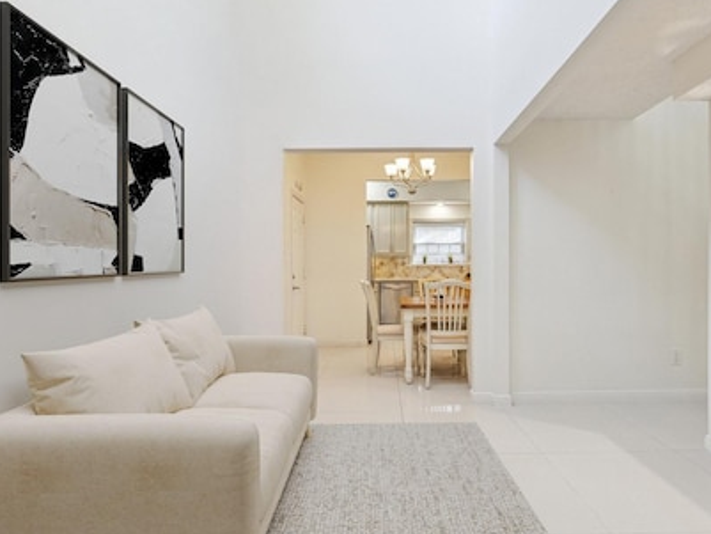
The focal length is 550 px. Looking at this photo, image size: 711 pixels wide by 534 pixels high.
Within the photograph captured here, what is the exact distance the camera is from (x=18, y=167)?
6.33 ft

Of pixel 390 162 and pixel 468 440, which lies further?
pixel 390 162

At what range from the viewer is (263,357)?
11.3 feet

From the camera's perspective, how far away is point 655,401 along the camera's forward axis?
4392mm

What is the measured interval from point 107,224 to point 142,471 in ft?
4.34

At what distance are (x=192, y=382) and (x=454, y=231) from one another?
633cm

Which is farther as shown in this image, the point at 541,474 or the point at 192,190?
the point at 192,190

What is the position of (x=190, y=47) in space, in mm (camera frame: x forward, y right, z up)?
(3648, -1053, 1417)

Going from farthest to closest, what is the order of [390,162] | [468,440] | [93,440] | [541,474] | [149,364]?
[390,162], [468,440], [541,474], [149,364], [93,440]

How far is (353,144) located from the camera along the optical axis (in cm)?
464

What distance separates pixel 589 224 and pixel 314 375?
2.64 meters

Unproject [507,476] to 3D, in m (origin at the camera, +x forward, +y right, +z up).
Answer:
(2.85, 0.81, -1.11)

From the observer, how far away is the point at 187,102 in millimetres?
3601

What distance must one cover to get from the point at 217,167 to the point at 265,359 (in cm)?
153

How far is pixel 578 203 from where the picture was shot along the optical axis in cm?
451

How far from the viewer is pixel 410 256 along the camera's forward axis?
8425 mm

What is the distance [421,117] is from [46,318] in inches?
132

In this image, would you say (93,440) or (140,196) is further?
(140,196)

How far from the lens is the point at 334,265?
8.09 metres

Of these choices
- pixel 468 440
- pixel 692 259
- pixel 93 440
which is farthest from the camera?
pixel 692 259

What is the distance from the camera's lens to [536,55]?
3.00 m

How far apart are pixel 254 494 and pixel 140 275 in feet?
5.37

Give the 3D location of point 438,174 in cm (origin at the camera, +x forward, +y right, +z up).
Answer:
(846, 131, 142)
